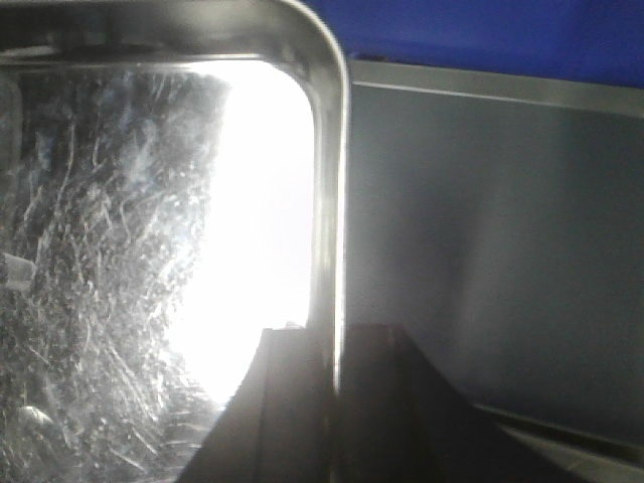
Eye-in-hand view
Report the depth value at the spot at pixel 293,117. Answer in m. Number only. 0.152
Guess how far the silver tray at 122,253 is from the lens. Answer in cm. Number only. 16.0
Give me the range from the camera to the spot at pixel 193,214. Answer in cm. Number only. 15.8
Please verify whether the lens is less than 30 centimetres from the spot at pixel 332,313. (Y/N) Y
